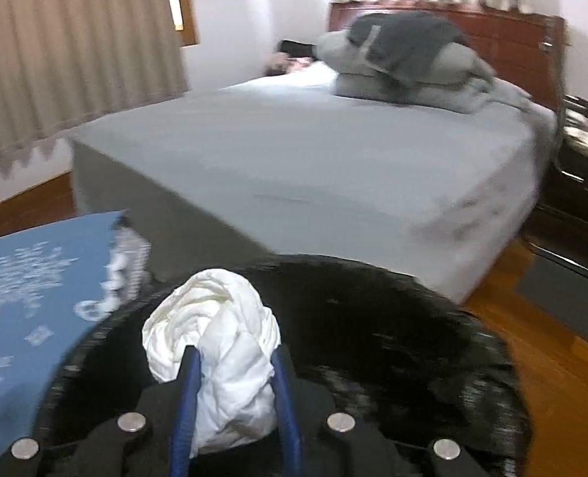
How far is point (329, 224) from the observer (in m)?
0.518

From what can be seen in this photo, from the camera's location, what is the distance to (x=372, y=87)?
1.382 meters

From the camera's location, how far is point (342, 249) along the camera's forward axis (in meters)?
0.478

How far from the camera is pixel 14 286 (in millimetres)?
340

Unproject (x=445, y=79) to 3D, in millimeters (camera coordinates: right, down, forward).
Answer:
(607, -619, 1178)

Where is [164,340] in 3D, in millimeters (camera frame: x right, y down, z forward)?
(-45, 35, 113)

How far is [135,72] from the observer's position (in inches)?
76.72

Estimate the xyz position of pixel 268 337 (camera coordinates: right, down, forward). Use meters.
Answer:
(-0.008, 0.033, 0.113)

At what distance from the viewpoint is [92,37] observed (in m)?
1.652

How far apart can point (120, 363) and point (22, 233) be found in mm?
391

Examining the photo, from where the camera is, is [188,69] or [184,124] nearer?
[184,124]

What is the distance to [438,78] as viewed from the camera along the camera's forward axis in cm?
118.1

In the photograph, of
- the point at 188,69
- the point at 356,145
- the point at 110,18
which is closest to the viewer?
the point at 356,145

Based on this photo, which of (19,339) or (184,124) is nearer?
(19,339)

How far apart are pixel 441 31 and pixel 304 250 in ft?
4.023

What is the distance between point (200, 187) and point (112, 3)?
1914 mm

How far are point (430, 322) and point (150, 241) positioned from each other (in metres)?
0.882

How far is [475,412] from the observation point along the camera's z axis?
0.186 m

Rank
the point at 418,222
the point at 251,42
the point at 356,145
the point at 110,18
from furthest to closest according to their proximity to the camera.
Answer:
the point at 251,42
the point at 110,18
the point at 356,145
the point at 418,222

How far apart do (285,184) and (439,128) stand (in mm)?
635

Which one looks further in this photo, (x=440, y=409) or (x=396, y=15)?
(x=396, y=15)

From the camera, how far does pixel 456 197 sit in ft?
2.062

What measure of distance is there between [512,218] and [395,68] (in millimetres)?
677
